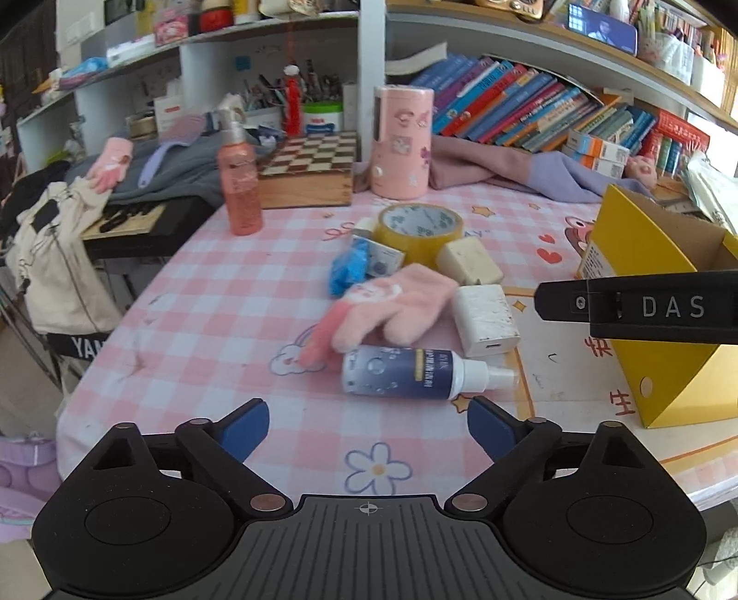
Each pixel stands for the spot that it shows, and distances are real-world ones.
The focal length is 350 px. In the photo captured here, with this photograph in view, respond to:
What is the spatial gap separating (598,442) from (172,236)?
489mm

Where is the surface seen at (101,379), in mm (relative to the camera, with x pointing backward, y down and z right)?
(-231, 53, -235)

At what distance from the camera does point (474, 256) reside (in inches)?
11.98

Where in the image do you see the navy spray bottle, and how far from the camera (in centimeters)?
(406, 373), 21.4 centimeters

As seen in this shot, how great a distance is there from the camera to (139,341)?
10.44 inches

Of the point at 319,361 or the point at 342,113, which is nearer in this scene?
the point at 319,361

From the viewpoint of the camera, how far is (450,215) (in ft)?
1.176

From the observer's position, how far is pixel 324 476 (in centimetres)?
19.1

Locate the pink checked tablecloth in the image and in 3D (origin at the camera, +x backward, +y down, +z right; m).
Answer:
(217, 323), at (-0.285, 0.004, -0.135)

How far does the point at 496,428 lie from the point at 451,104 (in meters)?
0.678

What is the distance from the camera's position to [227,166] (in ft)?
1.105

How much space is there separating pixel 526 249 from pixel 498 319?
0.615 ft

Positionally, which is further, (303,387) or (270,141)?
(270,141)

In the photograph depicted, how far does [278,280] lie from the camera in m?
0.330

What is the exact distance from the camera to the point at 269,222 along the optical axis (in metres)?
0.423

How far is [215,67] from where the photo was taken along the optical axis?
24.52 inches

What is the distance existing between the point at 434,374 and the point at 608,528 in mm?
170

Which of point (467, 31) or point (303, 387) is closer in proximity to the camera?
point (303, 387)

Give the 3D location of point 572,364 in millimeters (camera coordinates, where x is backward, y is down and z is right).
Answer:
(-255, 38, 172)
